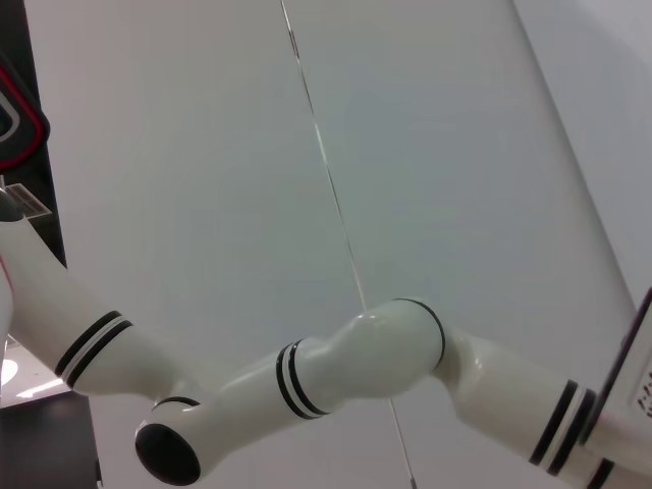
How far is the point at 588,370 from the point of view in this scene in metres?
0.914

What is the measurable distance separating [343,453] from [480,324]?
0.278m

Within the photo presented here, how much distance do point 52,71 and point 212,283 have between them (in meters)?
0.471

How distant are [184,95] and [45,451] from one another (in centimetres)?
201.1

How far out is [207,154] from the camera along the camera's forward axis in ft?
3.315

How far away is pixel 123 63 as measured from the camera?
41.78 inches

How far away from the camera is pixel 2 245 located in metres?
0.564

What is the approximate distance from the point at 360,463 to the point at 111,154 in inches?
24.29

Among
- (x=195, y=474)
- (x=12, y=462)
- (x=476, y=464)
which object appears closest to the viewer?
(x=195, y=474)

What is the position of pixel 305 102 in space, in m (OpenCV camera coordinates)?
(-0.047, -0.244, 1.048)

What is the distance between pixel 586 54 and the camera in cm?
94.5

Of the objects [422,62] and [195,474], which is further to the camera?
[422,62]

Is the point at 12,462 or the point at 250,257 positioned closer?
the point at 250,257

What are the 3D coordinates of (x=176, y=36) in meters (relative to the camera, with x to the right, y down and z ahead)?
(-0.271, -0.365, 1.079)

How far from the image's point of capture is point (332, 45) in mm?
1082

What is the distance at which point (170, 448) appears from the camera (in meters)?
0.537

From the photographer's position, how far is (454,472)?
0.871 metres

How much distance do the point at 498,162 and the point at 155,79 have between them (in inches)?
23.33

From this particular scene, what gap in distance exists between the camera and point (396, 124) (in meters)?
1.040

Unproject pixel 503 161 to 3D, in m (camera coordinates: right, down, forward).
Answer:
(0.281, -0.139, 1.020)

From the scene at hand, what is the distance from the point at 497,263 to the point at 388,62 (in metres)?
0.396

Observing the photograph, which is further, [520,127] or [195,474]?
[520,127]

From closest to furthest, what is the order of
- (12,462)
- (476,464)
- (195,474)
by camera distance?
1. (195,474)
2. (476,464)
3. (12,462)
